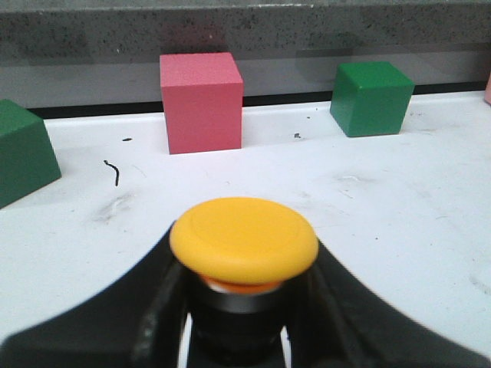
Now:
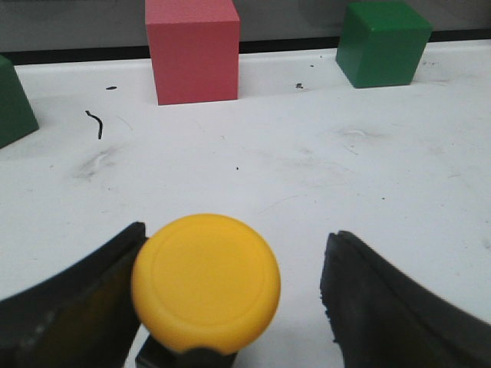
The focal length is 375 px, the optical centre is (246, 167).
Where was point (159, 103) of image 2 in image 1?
[171, 152]
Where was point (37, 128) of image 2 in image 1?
[60, 176]
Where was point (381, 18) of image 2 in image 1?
[369, 76]
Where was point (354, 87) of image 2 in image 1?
[348, 136]
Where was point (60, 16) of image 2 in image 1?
[83, 77]
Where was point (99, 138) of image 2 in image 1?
[116, 185]
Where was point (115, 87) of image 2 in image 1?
[130, 139]
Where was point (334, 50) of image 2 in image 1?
[328, 103]
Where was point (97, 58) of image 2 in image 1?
[114, 113]
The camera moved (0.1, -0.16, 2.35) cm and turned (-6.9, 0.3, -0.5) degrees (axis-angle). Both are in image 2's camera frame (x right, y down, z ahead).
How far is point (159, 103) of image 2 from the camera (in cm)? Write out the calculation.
In image 1: (171, 152)
Lens distortion: small
With the camera's turn undone = (171, 152) rotated by (6.9, -0.3, 0.5) degrees = (168, 106)
Disparity in x = 168 − 159 = 9 px, too small to triangulate
Depth ≈ 27.6 cm
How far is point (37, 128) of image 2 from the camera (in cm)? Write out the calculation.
In image 1: (60, 176)
Lens distortion: small
With the camera's turn undone = (60, 176) rotated by (6.9, -0.3, 0.5) degrees = (57, 129)
Disparity in x = 57 − 37 = 20 px
Pixels from centre = 57 − 246 = -189 px
Depth = (focal length × move right − pixels from centre × move ahead) ÷ disparity = (375 × 0.1 − (-189) × 2.35) ÷ 20 = (37.5 − (-444.15)) ÷ 20 = 481.65 ÷ 20 = 24.1 cm
